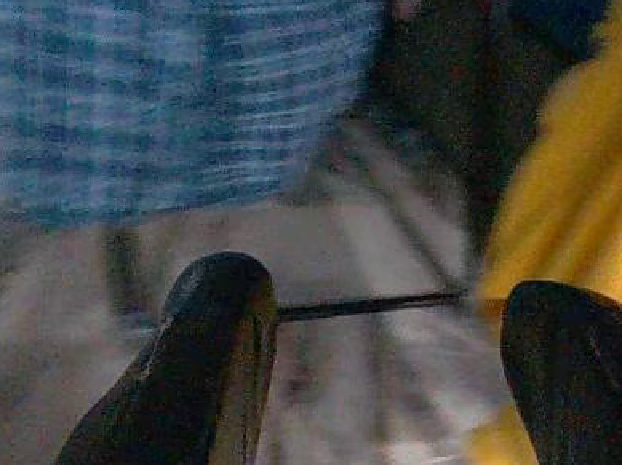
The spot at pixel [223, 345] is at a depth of 2.9 in.
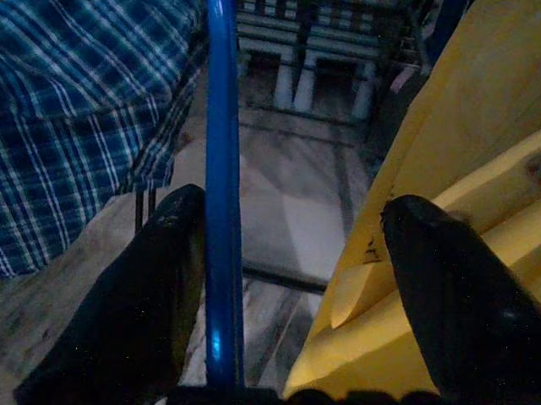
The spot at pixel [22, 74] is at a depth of 6.3 in.
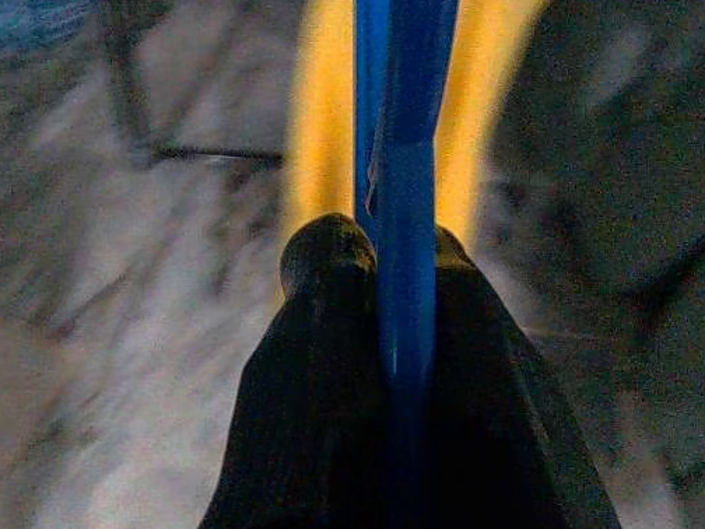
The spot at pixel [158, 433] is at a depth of 29.2 in.
